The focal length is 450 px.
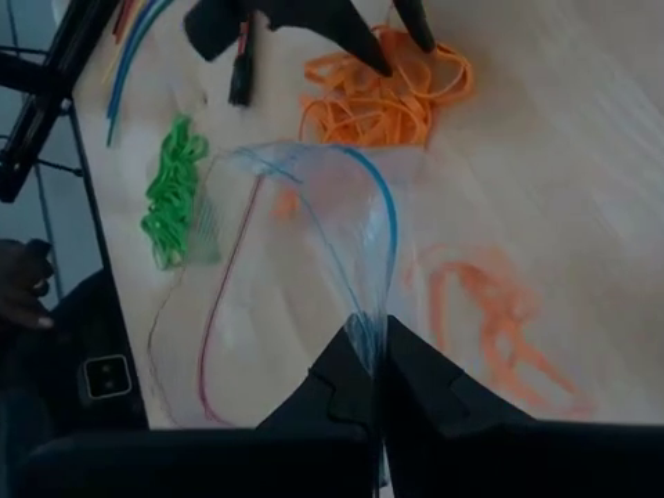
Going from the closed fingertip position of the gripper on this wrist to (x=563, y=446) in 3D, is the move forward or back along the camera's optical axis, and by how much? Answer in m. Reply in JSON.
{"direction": "back", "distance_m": 0.074}

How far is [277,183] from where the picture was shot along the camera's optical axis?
35.9cm

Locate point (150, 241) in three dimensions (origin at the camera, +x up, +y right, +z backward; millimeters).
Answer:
(8, -194, -476)

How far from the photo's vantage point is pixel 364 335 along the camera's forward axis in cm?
8.6

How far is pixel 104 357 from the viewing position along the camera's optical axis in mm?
471

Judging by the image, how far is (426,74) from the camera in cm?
27.6

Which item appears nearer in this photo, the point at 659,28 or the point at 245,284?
the point at 659,28

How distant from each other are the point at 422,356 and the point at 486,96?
218mm

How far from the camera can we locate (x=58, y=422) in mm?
462

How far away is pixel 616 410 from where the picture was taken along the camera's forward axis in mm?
206

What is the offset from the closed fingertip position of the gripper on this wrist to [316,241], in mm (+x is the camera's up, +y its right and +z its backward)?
(25, -22, -222)

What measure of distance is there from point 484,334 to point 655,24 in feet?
0.553

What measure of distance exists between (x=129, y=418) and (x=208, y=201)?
0.812 feet

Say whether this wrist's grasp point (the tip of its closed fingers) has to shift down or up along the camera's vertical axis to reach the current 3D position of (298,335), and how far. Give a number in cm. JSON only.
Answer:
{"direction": "down", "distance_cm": 4.6}

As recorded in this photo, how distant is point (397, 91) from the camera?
0.285m

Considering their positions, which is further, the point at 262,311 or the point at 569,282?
the point at 262,311

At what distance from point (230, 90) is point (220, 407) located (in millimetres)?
275

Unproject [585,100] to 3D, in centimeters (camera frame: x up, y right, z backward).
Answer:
(7.4, 12.6, -22.1)

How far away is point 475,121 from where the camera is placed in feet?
0.843

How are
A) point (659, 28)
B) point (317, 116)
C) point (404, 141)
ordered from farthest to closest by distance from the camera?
point (317, 116)
point (404, 141)
point (659, 28)

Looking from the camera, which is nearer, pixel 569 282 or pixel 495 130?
pixel 569 282

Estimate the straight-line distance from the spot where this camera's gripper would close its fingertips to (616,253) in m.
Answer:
0.161

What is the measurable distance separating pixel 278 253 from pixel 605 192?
22.6 centimetres

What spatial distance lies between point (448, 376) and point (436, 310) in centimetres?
20.3

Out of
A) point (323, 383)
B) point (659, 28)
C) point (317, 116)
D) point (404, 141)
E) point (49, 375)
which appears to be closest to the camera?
point (323, 383)

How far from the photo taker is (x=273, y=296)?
0.357 m

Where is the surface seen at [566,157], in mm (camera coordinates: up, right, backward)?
(46, 118, -226)
